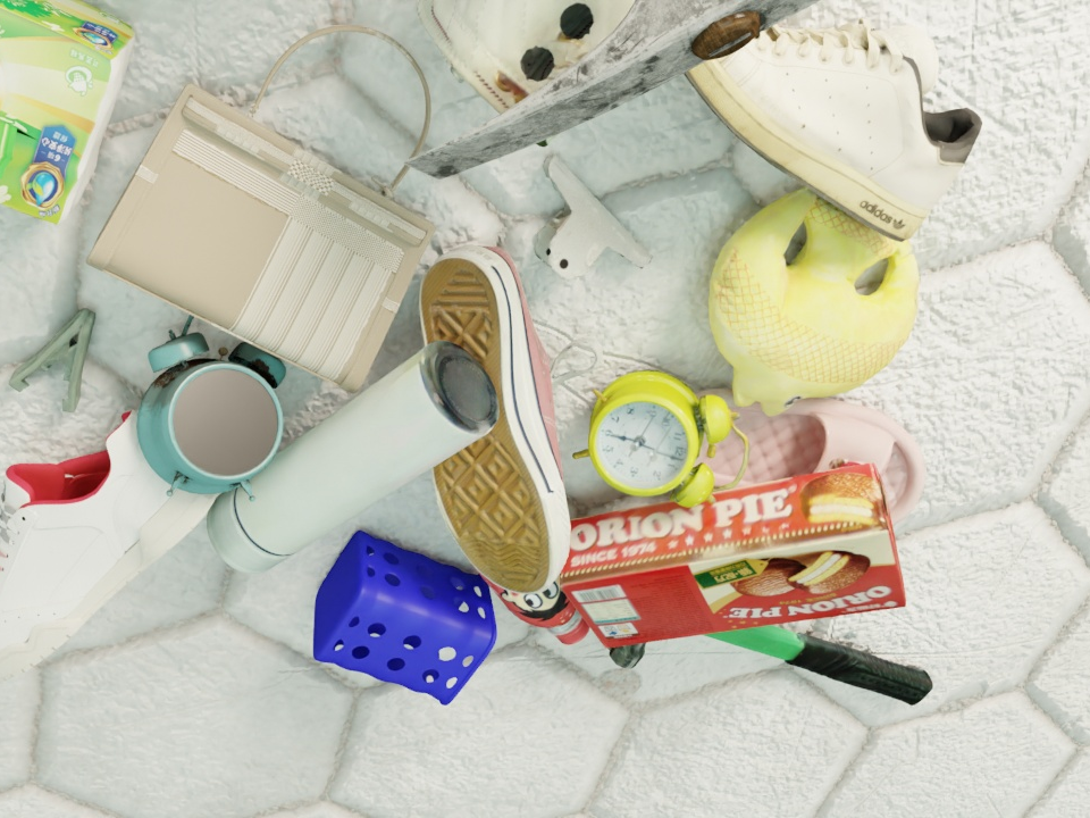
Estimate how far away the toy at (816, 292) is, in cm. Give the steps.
Opposite edges: (785, 194), (785, 409)
Physical size across the line of sight ≈ 14.8 cm
Size in pixels = 409 - 194 = 215 px
Focal length ≈ 1040 px
Depth = focal length · physical size / size in pixels = 1040 · 14.8 / 215 = 71.6 cm
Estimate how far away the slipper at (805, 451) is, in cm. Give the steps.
Opposite edges: (719, 444), (922, 491)
Physical size across the line of sight ≈ 15.8 cm
Size in pixels = √((922 - 719)² + (491 - 444)²) = 208 px
Depth = focal length · physical size / size in pixels = 1040 · 15.8 / 208 = 79.0 cm
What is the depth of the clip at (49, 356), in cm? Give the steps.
Opposite edges: (10, 387), (93, 311)
Physical size across the line of sight ≈ 7.3 cm
Size in pixels = √((93 - 10)² + (387 - 311)²) = 113 px
Depth = focal length · physical size / size in pixels = 1040 · 7.3 / 113 = 67.2 cm
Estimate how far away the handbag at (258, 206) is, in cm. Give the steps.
Opposite edges: (376, 30), (226, 332)
Physical size across the line of sight ≈ 20.2 cm
Size in pixels = √((376 - 226)² + (332 - 30)²) = 337 px
Depth = focal length · physical size / size in pixels = 1040 · 20.2 / 337 = 62.3 cm
